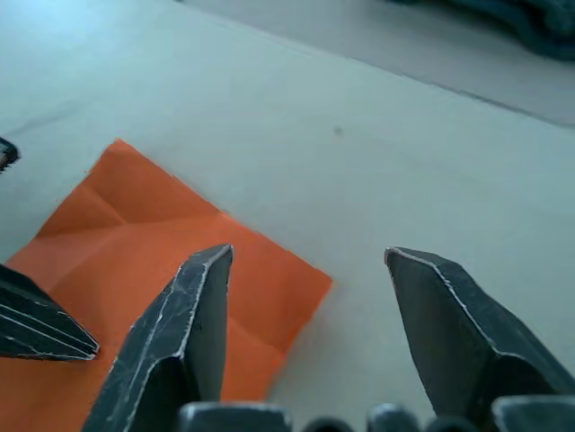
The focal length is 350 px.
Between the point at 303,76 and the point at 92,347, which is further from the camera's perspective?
the point at 303,76

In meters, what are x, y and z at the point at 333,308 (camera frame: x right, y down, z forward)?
(0.019, 0.038, 0.143)

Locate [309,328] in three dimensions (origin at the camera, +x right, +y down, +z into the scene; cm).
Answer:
(0.9, 4.6, 13.9)

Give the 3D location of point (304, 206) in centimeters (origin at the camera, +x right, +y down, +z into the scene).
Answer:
(0.8, -0.3, 17.5)

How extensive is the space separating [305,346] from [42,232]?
0.15 m

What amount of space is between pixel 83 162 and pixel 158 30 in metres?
0.14

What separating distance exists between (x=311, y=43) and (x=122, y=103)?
0.459 ft

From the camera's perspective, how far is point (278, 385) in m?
0.13

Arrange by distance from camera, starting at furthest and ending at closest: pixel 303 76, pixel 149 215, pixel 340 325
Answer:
pixel 303 76, pixel 149 215, pixel 340 325

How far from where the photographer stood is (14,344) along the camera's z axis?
0.407ft

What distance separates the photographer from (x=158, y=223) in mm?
181

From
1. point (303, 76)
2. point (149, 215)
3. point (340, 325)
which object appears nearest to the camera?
point (340, 325)

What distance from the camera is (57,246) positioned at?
7.02 inches

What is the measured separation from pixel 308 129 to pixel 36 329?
0.526ft

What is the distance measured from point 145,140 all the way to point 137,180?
3.6 cm

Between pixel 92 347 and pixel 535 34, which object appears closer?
pixel 92 347

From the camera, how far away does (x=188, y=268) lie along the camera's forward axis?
7.6cm

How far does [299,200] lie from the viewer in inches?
6.97

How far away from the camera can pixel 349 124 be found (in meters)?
0.20

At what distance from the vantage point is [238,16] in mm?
288

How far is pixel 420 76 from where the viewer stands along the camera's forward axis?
222 millimetres

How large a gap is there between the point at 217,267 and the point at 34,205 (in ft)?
0.57

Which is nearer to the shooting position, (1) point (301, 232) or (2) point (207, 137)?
(1) point (301, 232)
